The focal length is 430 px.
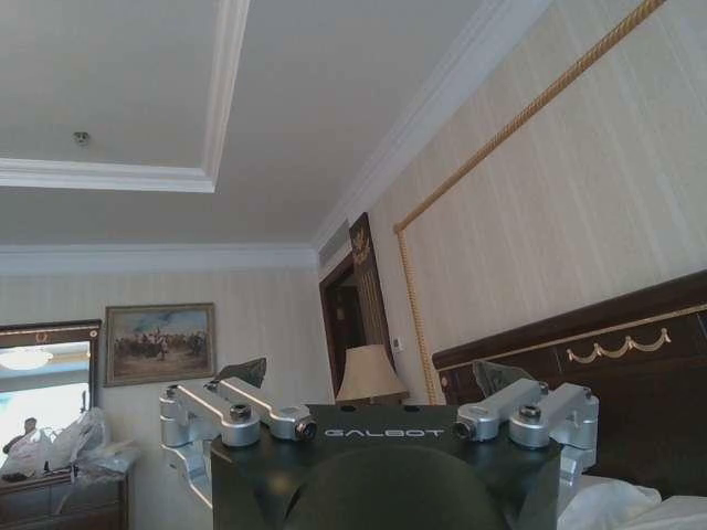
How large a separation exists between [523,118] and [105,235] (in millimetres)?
3024

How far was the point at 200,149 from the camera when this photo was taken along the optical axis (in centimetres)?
266.7

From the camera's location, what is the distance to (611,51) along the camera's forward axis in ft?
4.425

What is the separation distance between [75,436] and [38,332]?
91.6 cm

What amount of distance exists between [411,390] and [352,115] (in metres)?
1.615

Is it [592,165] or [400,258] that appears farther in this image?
[400,258]

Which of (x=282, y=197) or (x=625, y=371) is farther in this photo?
(x=282, y=197)

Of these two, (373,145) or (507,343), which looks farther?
(373,145)

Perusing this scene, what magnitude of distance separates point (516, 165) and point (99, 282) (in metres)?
3.165

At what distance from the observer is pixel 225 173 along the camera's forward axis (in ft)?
9.030

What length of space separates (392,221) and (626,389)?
1675 millimetres

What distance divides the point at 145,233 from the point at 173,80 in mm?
1602

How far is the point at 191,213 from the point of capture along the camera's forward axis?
3.184 metres

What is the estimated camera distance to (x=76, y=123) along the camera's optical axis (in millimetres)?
2273

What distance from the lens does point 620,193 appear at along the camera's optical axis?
1331 mm

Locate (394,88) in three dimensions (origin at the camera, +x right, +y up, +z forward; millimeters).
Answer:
(244, 933, 2250)

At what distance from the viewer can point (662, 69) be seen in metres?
1.213

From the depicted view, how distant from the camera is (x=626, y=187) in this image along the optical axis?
1312 mm

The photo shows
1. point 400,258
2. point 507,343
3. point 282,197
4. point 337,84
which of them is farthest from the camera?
point 282,197

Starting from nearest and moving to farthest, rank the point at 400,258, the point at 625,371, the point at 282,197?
the point at 625,371, the point at 400,258, the point at 282,197

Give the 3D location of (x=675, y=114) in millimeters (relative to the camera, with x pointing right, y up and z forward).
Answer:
(902, 423, 1182)

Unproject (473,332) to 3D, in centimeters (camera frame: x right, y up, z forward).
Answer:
(58.2, -30.4, 201.3)

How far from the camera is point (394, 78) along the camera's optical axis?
2175mm
